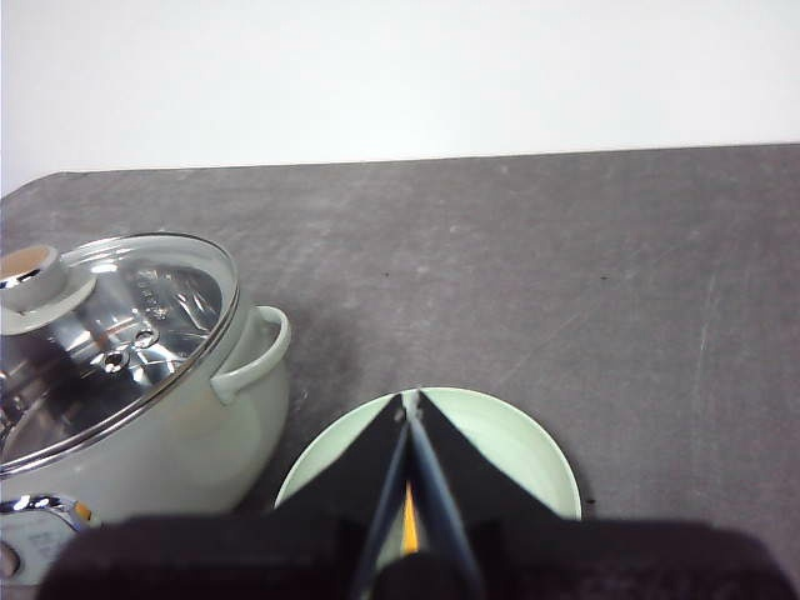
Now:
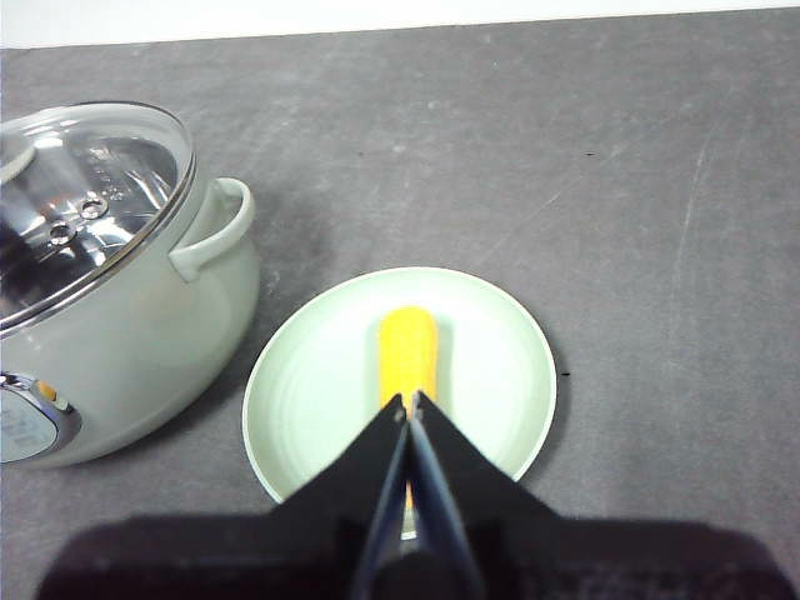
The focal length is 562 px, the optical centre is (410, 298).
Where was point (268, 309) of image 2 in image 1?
[295, 426]
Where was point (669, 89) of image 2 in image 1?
[676, 217]
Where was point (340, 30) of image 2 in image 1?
[369, 160]
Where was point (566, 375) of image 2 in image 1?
[592, 503]
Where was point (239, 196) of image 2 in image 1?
[277, 323]
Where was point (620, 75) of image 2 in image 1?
[629, 204]
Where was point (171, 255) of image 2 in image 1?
[213, 380]
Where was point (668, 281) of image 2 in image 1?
[687, 406]
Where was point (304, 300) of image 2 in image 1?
[330, 417]
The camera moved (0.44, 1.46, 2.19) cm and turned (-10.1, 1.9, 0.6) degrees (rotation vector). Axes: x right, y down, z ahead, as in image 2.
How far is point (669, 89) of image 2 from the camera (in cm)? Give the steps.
Same point in image 1: (676, 217)
Lens distortion: small
Corrected for the turn = (676, 217) rotated by (10.1, -1.9, -0.6) degrees = (663, 111)
Disparity in y = 111 - 89 = 22 px
Pixels from centre = 111 - 298 = -187 px
Depth = (focal length · move down - pixels from centre · move ahead) / disparity = (562 · 1.46 - (-187) · 2.19) / 22 = (820.52 - (-409.53)) / 22 = 1230.05 / 22 = 55.9 cm
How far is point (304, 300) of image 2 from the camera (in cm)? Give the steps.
Same point in image 1: (330, 417)
Lens distortion: small
Corrected for the turn = (330, 417) rotated by (10.1, -1.9, -0.6) degrees = (313, 317)
Disparity in y = 317 - 300 = 17 px
Pixels from centre = 317 - 298 = 19 px
Depth = (focal length · move down - pixels from centre · move ahead) / disparity = (562 · 1.46 - 19 · 2.19) / 17 = (820.52 - 41.61) / 17 = 778.91 / 17 = 45.8 cm
